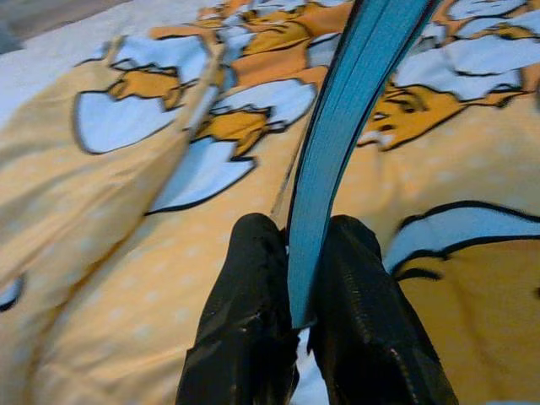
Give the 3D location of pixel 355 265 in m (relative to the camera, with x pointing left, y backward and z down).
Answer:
(-0.017, -0.066, 0.013)

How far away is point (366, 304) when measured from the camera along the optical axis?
6.1 centimetres

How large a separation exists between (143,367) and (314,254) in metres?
0.184

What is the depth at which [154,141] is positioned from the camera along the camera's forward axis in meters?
0.357

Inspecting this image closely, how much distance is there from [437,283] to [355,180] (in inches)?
4.12

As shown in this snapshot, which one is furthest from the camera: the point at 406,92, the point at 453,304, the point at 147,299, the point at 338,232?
the point at 406,92

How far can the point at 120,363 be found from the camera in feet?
0.701

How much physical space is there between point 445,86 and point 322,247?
35.8cm

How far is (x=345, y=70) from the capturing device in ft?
0.198

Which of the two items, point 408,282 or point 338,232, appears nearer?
point 338,232

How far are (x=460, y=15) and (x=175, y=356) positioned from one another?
23.80 inches

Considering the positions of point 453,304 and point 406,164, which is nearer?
point 453,304

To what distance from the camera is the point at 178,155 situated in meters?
0.347

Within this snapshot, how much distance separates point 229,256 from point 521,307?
0.175 meters

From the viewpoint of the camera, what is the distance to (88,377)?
217 millimetres

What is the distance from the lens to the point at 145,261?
0.262 m

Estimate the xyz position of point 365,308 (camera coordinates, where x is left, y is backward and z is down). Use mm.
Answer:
(-17, -61, 19)

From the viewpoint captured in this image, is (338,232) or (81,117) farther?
(81,117)

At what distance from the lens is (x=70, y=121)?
15.67 inches

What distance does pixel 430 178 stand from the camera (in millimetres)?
256

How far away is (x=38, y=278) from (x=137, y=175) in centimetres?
10.8

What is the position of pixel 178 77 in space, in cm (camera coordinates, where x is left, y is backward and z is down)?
(12.7, -47.3, -16.9)

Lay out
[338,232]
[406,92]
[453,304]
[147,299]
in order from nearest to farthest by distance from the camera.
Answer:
1. [338,232]
2. [453,304]
3. [147,299]
4. [406,92]
